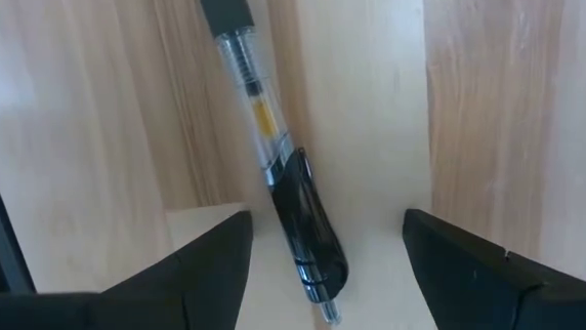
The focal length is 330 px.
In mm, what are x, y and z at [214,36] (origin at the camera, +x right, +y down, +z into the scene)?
(-22, -36, 93)

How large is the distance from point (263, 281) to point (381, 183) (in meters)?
0.05

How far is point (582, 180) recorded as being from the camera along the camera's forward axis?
0.10 m

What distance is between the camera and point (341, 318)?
0.12 metres

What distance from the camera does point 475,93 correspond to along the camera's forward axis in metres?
0.10

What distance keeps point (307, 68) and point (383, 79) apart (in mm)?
22

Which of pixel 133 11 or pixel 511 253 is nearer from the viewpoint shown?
pixel 511 253

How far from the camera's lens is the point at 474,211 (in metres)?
0.10

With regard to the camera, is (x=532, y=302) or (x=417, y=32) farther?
(x=417, y=32)

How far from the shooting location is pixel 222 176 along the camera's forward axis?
105 mm

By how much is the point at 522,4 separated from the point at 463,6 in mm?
16

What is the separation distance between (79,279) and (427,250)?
0.376 ft

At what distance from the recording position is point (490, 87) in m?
0.10

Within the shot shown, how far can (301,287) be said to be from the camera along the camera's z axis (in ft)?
0.37

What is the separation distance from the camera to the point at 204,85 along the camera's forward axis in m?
0.10

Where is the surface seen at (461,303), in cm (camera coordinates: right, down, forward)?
(3.9, 3.2, 7.6)

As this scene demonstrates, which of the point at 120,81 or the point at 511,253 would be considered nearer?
the point at 511,253
